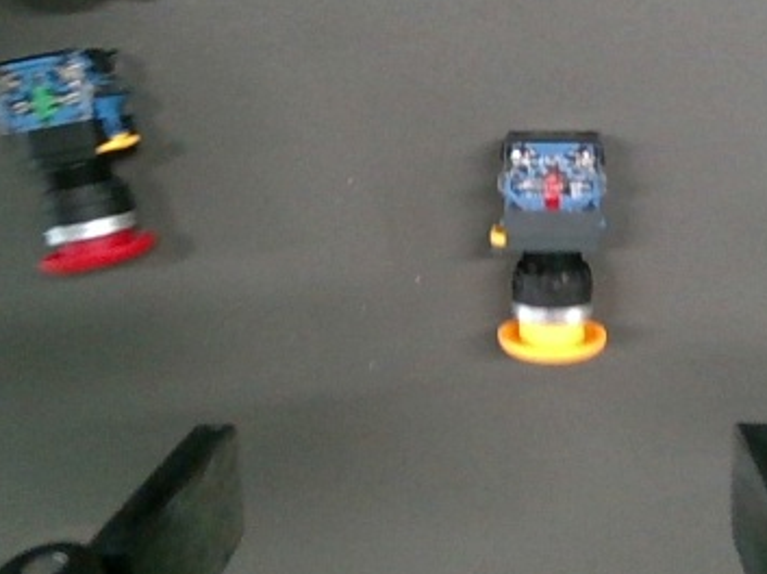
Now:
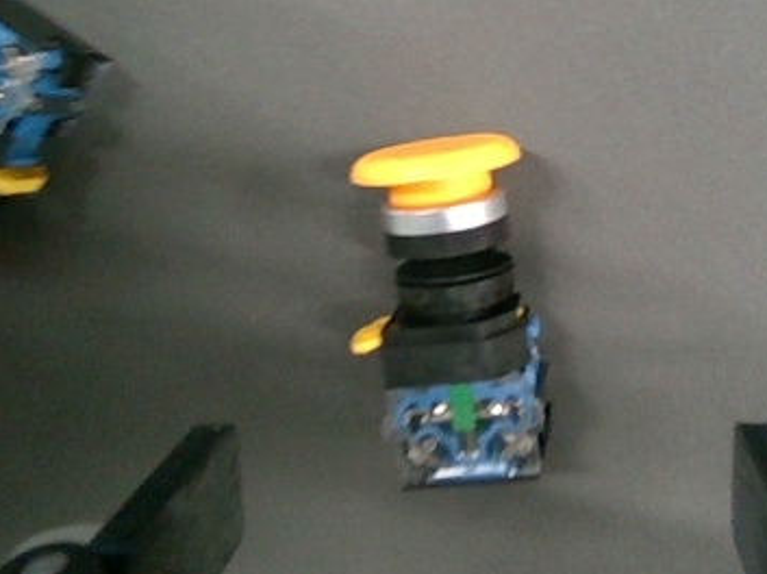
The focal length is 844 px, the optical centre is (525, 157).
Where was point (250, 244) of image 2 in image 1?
out of view
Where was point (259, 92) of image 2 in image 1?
out of view
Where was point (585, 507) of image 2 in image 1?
out of view
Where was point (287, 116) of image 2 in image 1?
out of view
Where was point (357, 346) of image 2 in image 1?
out of view
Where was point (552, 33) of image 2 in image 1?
out of view
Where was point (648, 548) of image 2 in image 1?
out of view
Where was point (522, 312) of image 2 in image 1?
out of view
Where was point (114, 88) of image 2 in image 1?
out of view
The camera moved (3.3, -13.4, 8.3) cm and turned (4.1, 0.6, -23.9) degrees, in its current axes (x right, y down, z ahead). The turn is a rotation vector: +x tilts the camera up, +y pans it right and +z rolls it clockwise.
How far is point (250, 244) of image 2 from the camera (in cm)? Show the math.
In image 1: out of view, so can't triangulate
Estimated depth ≈ 21.9 cm
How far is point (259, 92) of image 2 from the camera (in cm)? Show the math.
In image 1: out of view, so can't triangulate
Estimated depth ≈ 21.5 cm
